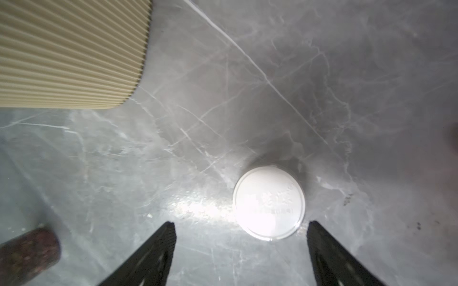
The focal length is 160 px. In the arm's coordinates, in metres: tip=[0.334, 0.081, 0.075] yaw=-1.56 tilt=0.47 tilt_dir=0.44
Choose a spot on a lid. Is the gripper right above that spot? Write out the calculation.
Lid: pixel (269, 203)
Where the gripper would land: (248, 198)
Gap right in the picture ≈ 0.018 m
Gap up in the picture ≈ -0.002 m
Picture right, in the arm's axes = (cos(yaw), sin(yaw)) = (cos(-1.56), sin(-1.56)) = (0.011, -1.000)
Picture up, in the arm's axes = (-sin(yaw), cos(yaw)) = (1.000, 0.011)
Move = gap right × picture right + gap up × picture up = 0.018 × (0.011, -1.000) + (-0.002) × (1.000, 0.011) = (-0.002, -0.018) m
Goal = tip + move = (0.334, 0.081) + (-0.002, -0.018) = (0.332, 0.063) m
Length of the move = √((-0.002)² + (-0.018)²) = 0.018 m
Lined up (within 0.02 m)? 0.018 < 0.02, so yes
